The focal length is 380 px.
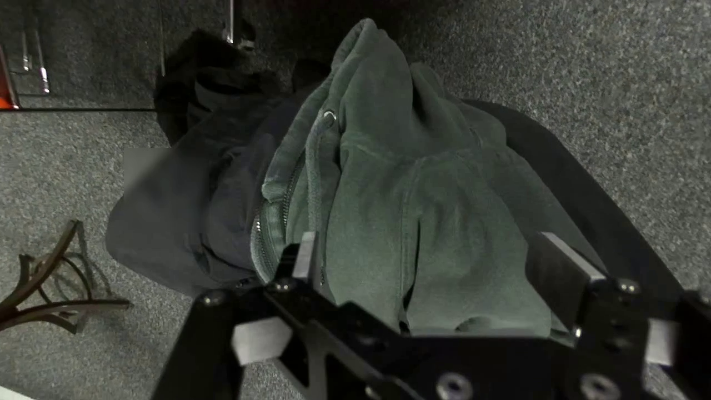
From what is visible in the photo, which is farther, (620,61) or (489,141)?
(620,61)

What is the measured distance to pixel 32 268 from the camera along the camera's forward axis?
1498mm

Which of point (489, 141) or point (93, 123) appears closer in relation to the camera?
point (489, 141)

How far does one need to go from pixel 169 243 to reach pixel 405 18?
0.828 m

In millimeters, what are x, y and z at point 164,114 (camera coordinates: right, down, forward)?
(-523, -239, 1071)

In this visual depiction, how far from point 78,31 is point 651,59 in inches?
61.36

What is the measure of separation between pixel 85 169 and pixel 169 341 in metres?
0.717

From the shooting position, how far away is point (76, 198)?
1.392 metres

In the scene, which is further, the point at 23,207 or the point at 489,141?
the point at 23,207

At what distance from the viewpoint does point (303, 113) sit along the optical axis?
338 mm

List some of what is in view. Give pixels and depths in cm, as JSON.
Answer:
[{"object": "drawstring", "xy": [313, 173], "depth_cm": 26.7}, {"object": "grey-green hoodie", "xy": [383, 222], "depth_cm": 26.0}, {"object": "dark jacket", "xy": [189, 222], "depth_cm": 30.6}]

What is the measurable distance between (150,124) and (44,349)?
128.6 centimetres

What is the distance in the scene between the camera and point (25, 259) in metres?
1.524

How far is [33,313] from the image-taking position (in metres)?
1.329

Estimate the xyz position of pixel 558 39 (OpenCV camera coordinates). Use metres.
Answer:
(0.469, -0.360, 0.855)

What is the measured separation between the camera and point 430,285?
10.19 inches

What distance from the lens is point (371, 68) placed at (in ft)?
1.185

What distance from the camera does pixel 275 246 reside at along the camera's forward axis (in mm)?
277
